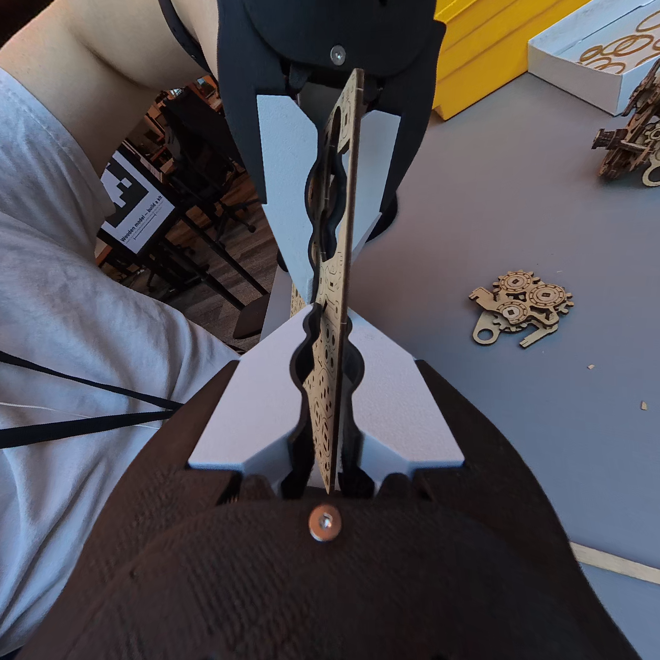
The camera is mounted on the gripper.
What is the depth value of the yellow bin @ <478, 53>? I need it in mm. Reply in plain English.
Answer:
The distance from the camera to the yellow bin @ <478, 53> is 346 millimeters.
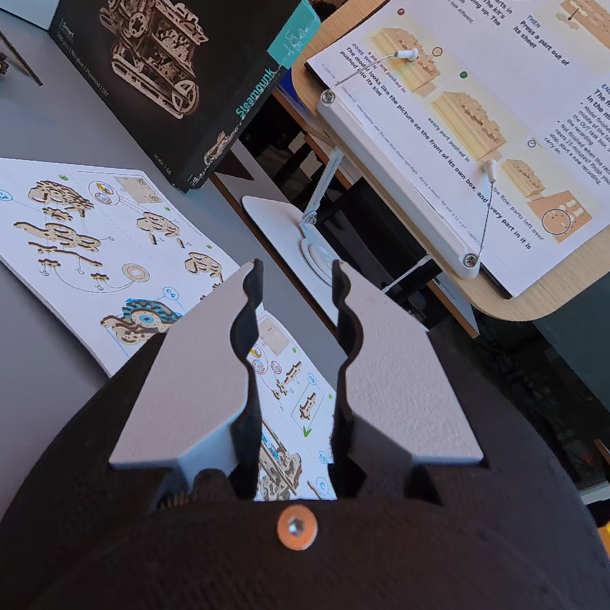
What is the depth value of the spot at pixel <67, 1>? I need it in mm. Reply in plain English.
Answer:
The distance from the camera to the spot at pixel <67, 1> is 280 millimeters.
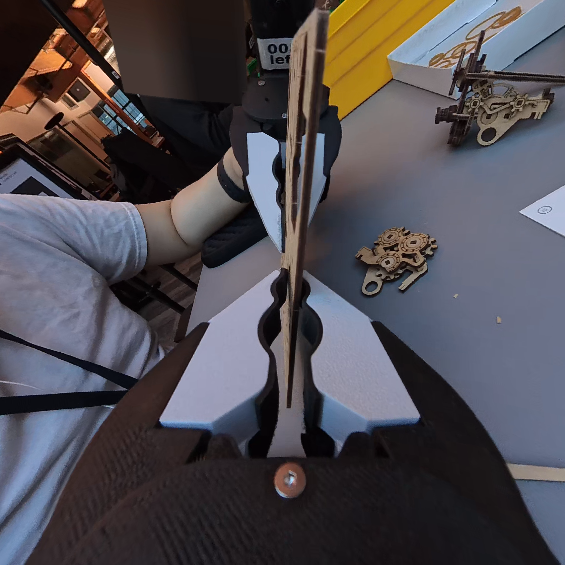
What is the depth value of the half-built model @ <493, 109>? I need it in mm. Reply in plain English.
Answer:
The distance from the camera to the half-built model @ <493, 109> is 212 millimeters.
